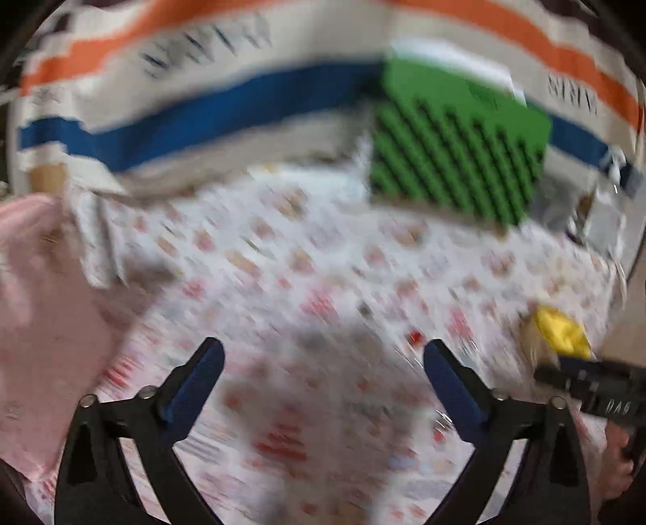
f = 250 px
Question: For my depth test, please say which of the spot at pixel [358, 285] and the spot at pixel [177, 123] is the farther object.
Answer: The spot at pixel [358, 285]

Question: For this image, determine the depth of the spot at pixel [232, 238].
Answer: 11.3 inches

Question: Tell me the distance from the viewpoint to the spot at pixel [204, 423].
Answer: 5.8 inches

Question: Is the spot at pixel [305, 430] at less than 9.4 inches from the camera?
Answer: Yep

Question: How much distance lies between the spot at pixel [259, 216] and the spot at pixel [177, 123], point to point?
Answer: 5.5 inches

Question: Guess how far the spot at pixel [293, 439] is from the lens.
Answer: 5.8 inches

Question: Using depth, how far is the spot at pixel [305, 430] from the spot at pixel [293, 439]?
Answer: 0.5 inches

